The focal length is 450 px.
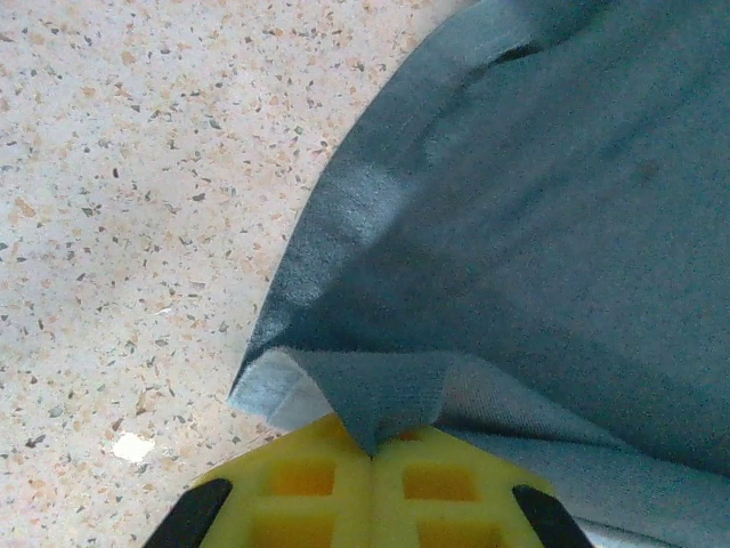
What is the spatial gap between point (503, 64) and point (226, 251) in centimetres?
12.1

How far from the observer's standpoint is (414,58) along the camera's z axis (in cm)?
16.0

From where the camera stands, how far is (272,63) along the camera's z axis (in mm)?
156

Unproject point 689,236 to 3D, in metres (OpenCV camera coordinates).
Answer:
(0.130, -0.015, 0.176)

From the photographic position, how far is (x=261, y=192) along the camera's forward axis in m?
0.155

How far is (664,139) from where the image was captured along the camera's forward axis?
17.4cm

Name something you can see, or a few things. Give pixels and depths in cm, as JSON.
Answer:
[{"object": "t-shirt", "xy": [548, 228], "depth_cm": 16.4}, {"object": "table", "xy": [137, 171], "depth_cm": 15.0}]

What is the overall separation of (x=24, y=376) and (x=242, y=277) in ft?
0.256

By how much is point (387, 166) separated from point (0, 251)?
0.132m

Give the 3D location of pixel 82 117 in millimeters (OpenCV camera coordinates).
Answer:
(-95, -53, 148)

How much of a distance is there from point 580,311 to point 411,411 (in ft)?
0.369

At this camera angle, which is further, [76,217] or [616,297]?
[616,297]

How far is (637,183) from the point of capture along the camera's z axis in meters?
0.172

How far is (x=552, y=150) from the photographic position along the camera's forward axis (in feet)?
0.537

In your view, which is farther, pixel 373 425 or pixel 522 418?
pixel 522 418

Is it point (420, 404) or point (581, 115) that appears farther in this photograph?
point (581, 115)

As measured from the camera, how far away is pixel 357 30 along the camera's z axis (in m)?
0.159

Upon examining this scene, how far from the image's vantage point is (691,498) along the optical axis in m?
0.165
